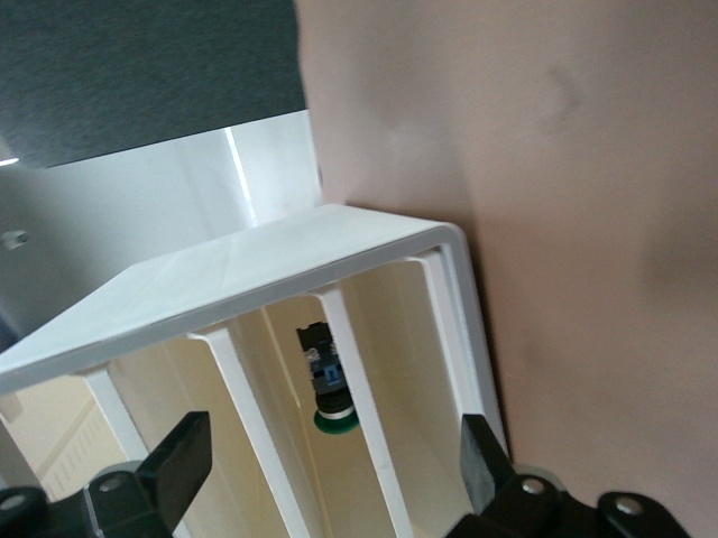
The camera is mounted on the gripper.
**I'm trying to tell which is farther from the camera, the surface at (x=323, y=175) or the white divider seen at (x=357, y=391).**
I'd go with the surface at (x=323, y=175).

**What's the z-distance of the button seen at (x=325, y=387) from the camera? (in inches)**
About 11.8 inches from the camera.

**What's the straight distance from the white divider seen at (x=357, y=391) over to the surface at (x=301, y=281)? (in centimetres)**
Roughly 8.1 centimetres in a straight line.

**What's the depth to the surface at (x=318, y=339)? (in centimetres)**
Depth: 29.5 centimetres.

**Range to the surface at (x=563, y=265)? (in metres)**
Around 0.195 metres.

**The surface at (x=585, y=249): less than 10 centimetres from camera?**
no

